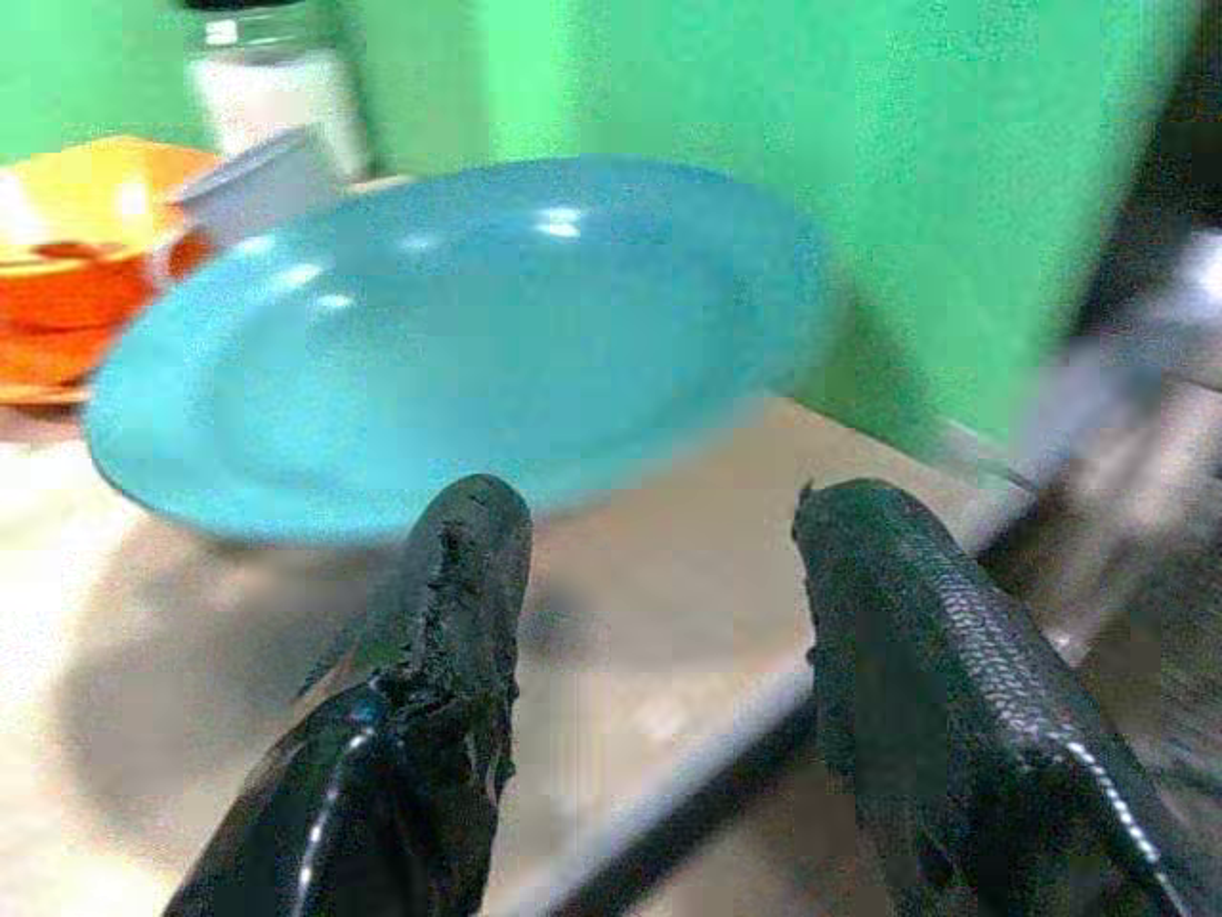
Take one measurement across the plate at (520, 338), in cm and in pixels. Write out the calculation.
Real size ≈ 20.9 cm
Opposite edges: (86, 414), (819, 286)
Size in pixels = √((819 - 86)² + (414 - 286)²) = 744 px
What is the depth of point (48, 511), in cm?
30.9
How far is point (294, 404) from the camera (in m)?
0.247
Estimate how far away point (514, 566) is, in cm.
8.9
